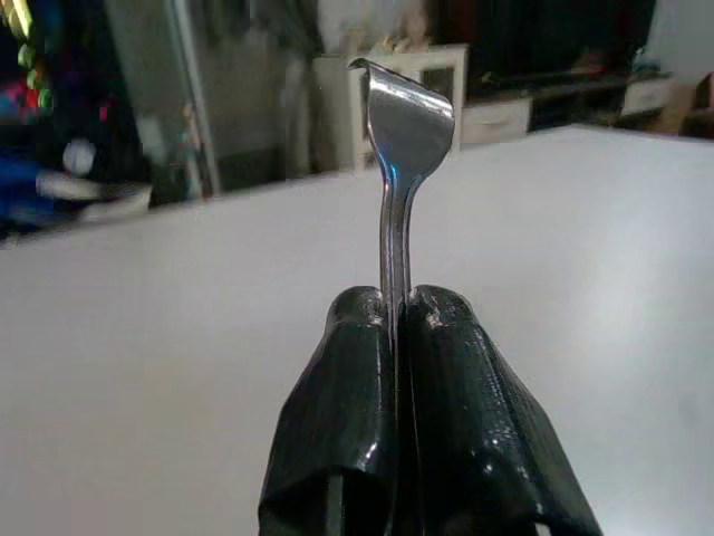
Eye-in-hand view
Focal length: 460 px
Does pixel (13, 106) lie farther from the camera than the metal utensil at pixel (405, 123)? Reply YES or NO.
YES
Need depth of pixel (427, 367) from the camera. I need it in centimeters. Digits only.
7.0
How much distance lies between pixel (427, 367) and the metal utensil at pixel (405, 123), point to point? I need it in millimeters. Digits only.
71
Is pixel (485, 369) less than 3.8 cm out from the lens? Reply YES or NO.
NO
